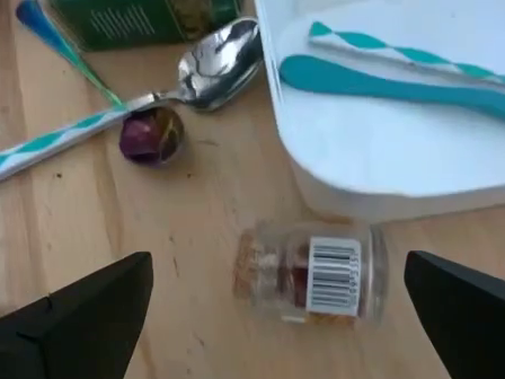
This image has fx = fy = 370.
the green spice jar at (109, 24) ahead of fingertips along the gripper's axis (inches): 5
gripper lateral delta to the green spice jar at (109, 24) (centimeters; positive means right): -8
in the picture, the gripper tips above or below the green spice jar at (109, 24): below
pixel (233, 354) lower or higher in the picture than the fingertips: lower
